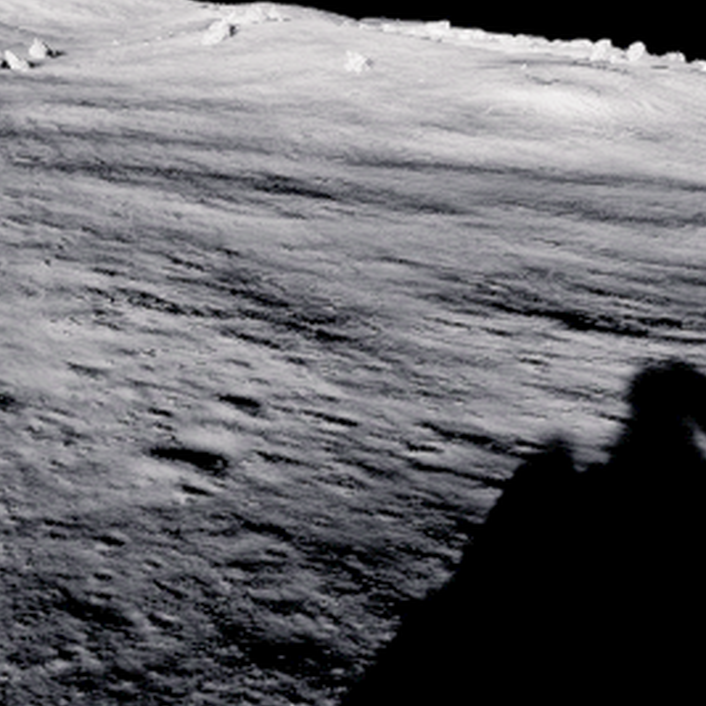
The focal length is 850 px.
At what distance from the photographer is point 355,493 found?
14.6 m

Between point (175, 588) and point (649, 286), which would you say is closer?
point (175, 588)

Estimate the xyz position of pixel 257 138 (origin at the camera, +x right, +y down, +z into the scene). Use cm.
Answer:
(-774, -1671, 6756)

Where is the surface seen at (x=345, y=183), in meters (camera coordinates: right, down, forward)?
(-0.68, -9.79, 50.66)

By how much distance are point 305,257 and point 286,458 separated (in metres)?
17.1

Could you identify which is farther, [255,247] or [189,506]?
[255,247]

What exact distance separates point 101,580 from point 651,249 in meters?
35.2

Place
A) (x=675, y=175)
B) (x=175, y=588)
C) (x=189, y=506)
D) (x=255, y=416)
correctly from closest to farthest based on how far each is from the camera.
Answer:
(x=175, y=588)
(x=189, y=506)
(x=255, y=416)
(x=675, y=175)

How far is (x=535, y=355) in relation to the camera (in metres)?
23.7

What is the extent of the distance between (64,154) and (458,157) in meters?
31.8

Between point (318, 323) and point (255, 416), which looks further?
point (318, 323)

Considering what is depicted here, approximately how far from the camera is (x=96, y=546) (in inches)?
470

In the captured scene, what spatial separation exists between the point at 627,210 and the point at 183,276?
109 ft

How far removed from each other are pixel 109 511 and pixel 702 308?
24.5m

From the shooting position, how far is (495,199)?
5084 centimetres

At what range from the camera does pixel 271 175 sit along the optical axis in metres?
50.7

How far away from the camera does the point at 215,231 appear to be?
34529 mm

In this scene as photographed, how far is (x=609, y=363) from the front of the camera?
23634 mm

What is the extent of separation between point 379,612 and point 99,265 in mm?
19820

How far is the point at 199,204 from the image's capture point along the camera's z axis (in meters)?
39.6

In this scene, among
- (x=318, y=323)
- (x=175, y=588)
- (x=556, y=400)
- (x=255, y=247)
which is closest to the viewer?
(x=175, y=588)

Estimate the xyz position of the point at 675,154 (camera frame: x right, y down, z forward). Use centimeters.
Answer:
(2820, -1736, 8069)

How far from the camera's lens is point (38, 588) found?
35.2ft
